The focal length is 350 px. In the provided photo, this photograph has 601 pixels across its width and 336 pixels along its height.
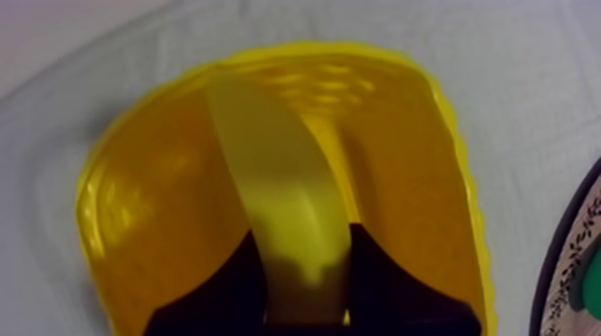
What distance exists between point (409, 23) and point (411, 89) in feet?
0.465

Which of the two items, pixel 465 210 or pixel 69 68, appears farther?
pixel 69 68

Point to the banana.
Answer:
(272, 170)

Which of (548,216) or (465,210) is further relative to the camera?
(548,216)

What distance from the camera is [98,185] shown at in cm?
15.5

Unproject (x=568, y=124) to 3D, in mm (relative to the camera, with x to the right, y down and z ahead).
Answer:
(250, -43, 248)

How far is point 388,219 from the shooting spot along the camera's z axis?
0.226 m

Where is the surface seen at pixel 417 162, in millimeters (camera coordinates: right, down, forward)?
(62, -4, 175)

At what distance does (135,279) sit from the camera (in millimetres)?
175

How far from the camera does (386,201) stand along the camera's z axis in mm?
223

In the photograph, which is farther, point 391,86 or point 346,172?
point 346,172

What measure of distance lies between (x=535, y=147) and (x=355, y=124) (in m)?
0.172

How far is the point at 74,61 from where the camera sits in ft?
0.854

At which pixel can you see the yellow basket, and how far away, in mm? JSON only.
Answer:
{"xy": [152, 188], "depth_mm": 195}

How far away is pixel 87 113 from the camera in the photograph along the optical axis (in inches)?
10.19

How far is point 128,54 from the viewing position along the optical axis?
0.261 m

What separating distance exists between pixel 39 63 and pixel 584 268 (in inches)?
22.21

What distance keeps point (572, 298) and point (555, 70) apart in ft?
0.712

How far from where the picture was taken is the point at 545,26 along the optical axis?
0.251m
